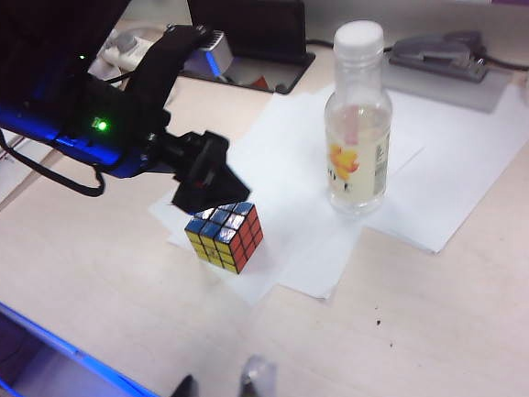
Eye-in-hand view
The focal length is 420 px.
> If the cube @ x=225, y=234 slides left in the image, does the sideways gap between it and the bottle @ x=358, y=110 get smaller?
no
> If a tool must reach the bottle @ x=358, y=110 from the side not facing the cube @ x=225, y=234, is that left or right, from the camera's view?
right
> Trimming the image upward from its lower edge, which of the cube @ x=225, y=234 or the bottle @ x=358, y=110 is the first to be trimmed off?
the cube
